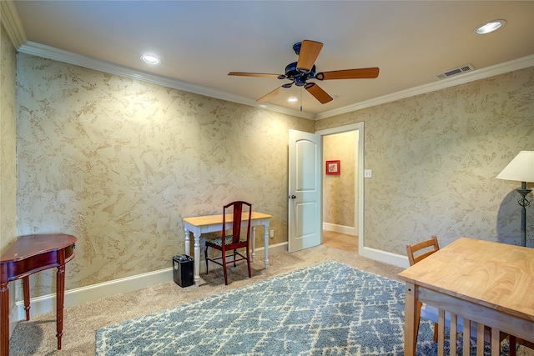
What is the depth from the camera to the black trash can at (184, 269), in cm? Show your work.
Opposite edges: (182, 254), (183, 287)
Actual span parallel to the image plane ≈ 38.1 cm
Span in pixels = √((183 - 182)² + (287 - 254)²) = 33 px
Focal length ≈ 250 px
Distance = focal length × actual span / span in pixels = 250 × 38.1 / 33 = 288.6 cm
